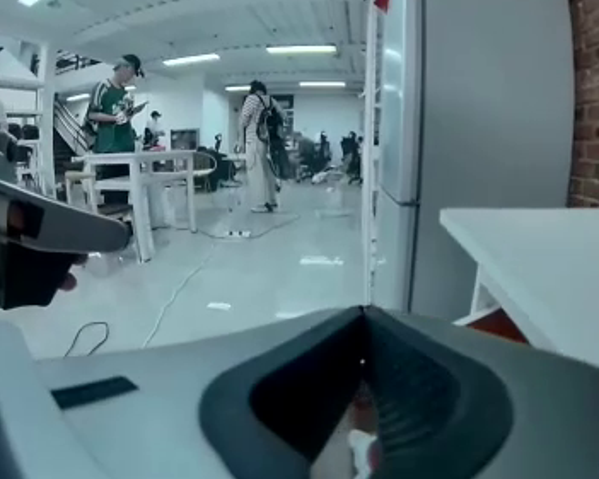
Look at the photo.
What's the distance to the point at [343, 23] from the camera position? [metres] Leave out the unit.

2.70

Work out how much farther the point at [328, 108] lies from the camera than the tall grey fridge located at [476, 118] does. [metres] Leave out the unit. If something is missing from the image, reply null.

2.98

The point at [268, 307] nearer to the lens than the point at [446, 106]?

no

